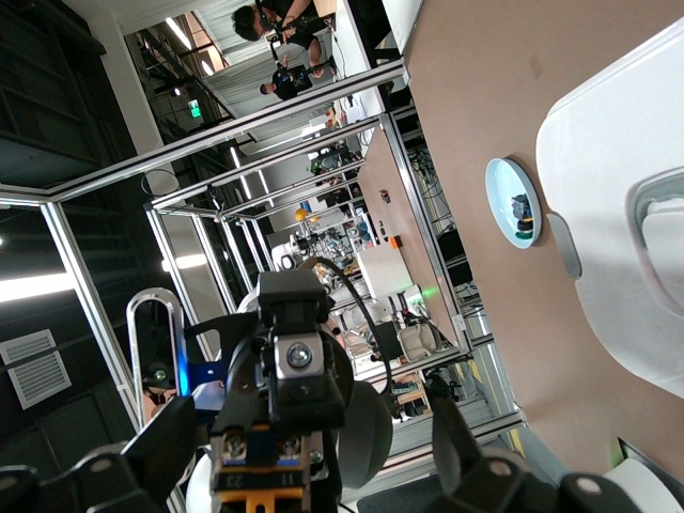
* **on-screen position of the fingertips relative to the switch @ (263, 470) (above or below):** above
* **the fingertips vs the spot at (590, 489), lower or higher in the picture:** higher
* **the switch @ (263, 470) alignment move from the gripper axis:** left 21 millimeters; down 23 millimeters
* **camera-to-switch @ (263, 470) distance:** 161 millimeters
